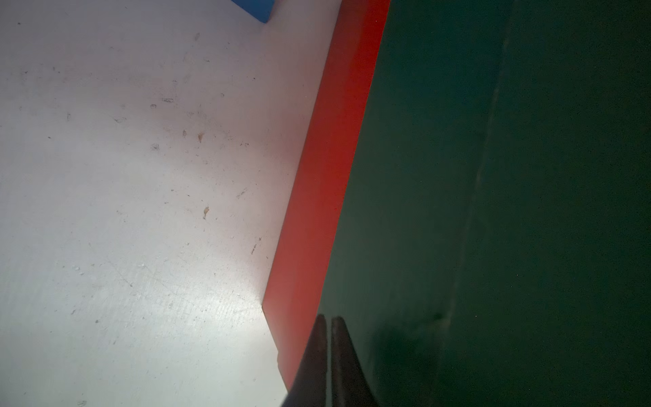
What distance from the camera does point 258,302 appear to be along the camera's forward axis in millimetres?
238

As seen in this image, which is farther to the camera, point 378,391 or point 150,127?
point 150,127

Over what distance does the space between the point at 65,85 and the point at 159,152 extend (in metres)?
0.07

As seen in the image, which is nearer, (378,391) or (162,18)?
(378,391)

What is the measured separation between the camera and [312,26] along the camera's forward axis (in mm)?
241

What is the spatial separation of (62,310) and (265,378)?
186 millimetres

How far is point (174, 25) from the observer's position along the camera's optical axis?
0.616 ft

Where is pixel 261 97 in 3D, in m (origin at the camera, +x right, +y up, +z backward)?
(-0.063, 0.094, -0.223)

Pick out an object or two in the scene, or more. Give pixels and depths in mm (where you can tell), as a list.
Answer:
- white worktop (123, 211): 182 mm
- matt dark green shoebox (511, 176)

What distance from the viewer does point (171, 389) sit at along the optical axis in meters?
0.21

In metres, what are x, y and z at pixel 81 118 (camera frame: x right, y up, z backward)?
(-0.180, 0.056, -0.167)

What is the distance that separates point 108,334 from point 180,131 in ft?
0.55

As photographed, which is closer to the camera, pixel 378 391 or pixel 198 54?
pixel 378 391

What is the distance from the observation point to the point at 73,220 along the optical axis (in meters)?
0.17

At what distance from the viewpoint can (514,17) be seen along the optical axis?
0.06 metres

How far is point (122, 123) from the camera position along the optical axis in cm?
17.8

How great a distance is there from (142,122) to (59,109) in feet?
0.15

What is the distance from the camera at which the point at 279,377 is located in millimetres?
255
